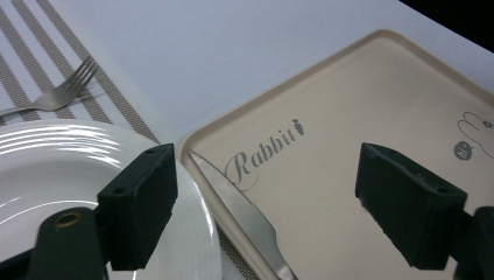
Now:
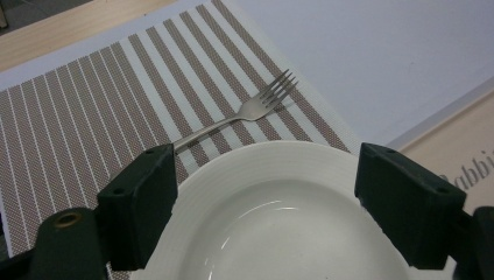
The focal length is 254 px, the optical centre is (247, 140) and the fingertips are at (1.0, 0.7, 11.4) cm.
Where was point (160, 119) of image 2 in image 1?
out of view
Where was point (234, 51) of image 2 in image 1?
[46, 42]
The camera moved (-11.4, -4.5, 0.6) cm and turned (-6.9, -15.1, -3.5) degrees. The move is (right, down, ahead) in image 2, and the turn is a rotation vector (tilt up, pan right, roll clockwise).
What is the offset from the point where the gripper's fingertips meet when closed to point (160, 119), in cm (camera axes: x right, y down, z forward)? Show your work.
In image 1: out of view, so can't triangulate
Depth by eye ≈ 25.1 cm
Right of the camera = (x - centre x) · depth / focal length = (160 - 247) · 25.1 / 254 = -8.6 cm
Down from the camera = (y - centre y) · depth / focal length = (119 - 140) · 25.1 / 254 = -2.1 cm
Offset = (right, down, depth) - fingertips = (-8.6, -2.1, 25.1) - (1.0, 0.7, 11.4) = (-9.6, -2.8, 13.7) cm
Between the fingers? no
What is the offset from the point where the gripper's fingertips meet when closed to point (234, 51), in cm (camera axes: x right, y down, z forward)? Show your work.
In image 1: (46, 42)
Lens distortion: small
Without the rotation = (46, 42) rotated by (6.9, 15.1, 3.5) degrees = (137, 14)
Parallax in x = 137 - 234 = -97 px
Pixels from centre = 137 - 247 = -110 px
Depth = (focal length · move right - pixels from centre · move ahead) / parallax = (254 · (-11.4) - (-110) · 0.6) / (-97) = (-2895.6 - (-66)) / (-97) = -2829.6 / (-97) = 29.2 cm
Right of the camera = (x - centre x) · depth / focal length = (234 - 247) · 29.2 / 254 = -1.5 cm
Down from the camera = (y - centre y) · depth / focal length = (51 - 140) · 29.2 / 254 = -10.2 cm
Offset = (right, down, depth) - fingertips = (-1.5, -10.2, 29.2) - (1.0, 0.7, 11.4) = (-2.5, -10.9, 17.8) cm
Between the fingers? no
